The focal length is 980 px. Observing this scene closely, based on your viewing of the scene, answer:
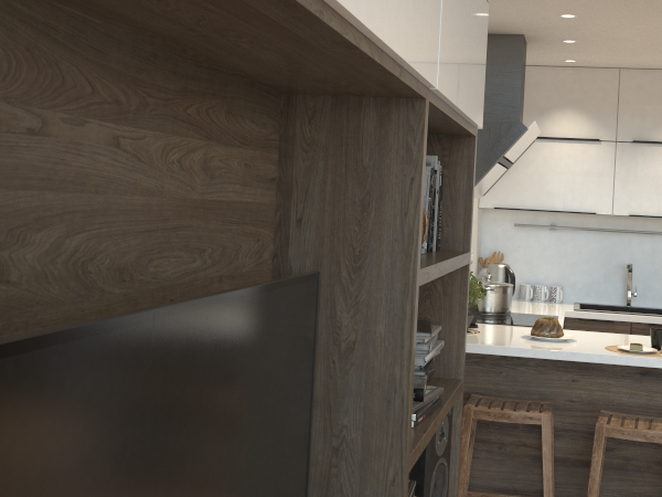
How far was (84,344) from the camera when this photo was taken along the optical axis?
105 centimetres

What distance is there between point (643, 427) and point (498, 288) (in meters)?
1.56

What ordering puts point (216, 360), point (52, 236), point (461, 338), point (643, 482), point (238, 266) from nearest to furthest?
1. point (52, 236)
2. point (216, 360)
3. point (238, 266)
4. point (461, 338)
5. point (643, 482)

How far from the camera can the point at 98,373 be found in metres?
1.09

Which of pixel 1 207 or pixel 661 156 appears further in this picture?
pixel 661 156

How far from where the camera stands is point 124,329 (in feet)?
3.74

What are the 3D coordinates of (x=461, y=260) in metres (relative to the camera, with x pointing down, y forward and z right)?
(0.03, 2.80, 0.38)

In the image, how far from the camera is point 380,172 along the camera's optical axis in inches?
80.4

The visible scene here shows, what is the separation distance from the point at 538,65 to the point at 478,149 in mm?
1454

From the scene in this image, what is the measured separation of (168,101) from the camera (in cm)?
154

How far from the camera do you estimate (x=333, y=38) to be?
1325mm

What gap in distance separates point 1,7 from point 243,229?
0.87 meters

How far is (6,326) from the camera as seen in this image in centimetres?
116

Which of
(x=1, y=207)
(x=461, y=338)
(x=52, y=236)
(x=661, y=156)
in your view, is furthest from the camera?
(x=661, y=156)

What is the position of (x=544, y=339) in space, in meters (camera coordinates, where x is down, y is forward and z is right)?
(0.42, 4.53, 0.99)

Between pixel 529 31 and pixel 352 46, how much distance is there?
391 centimetres

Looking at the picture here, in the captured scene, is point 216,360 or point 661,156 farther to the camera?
point 661,156

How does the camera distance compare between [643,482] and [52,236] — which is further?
[643,482]

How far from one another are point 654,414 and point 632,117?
2400mm

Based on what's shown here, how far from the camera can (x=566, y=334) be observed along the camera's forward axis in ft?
15.3

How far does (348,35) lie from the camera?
1329 millimetres

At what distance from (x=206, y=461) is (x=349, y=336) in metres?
0.69

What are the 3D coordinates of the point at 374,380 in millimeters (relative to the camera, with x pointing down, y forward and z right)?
(274, 2060, 92)
